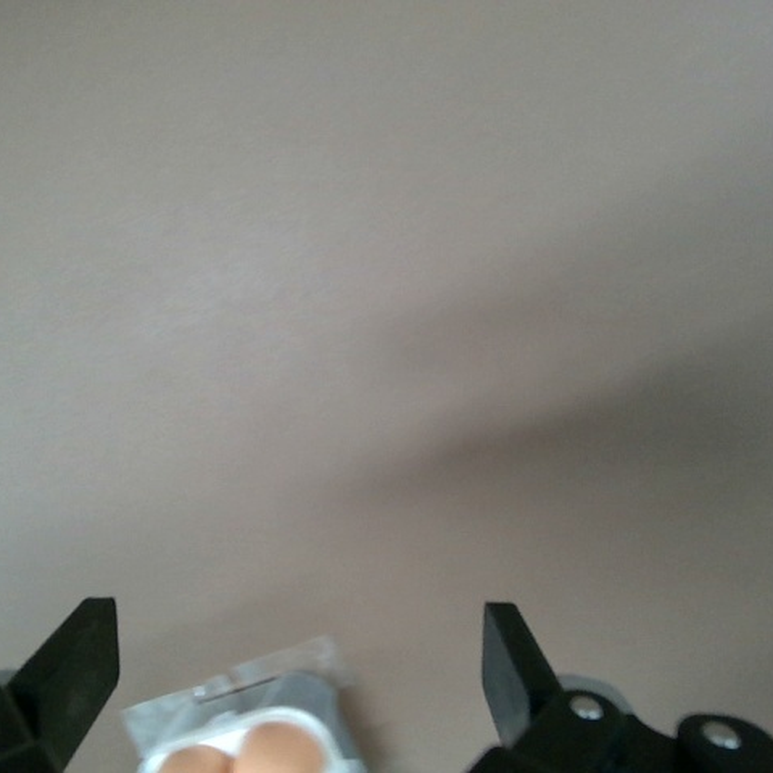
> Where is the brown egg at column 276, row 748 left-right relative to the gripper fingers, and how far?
22 mm left or so.
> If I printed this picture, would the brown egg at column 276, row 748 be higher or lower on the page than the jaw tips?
The brown egg at column 276, row 748 is lower in the picture.
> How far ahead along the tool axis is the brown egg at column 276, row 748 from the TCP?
I'd say 117 mm.
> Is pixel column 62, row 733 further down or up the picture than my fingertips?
Pixel column 62, row 733 is further down in the picture.
